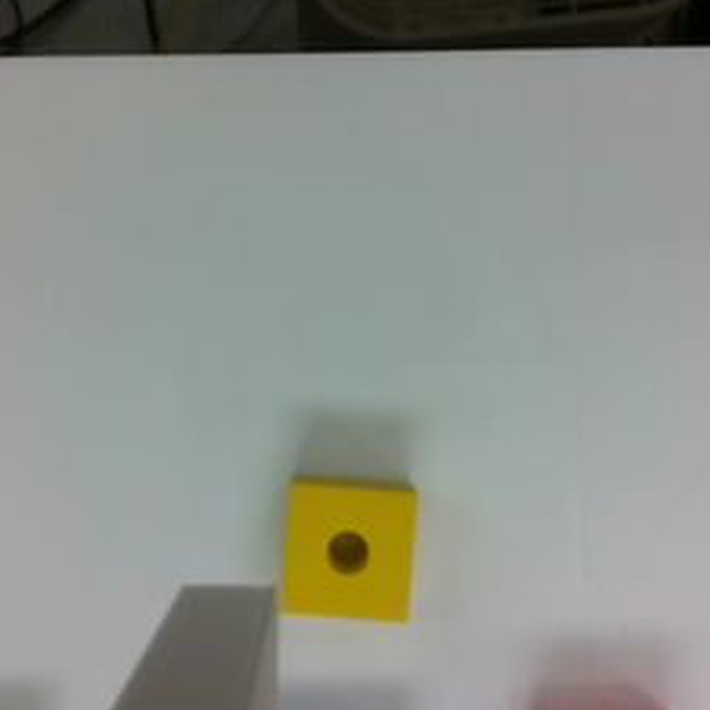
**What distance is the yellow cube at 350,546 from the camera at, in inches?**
roughly 14.9 inches

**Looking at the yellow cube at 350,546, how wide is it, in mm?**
roughly 46 millimetres

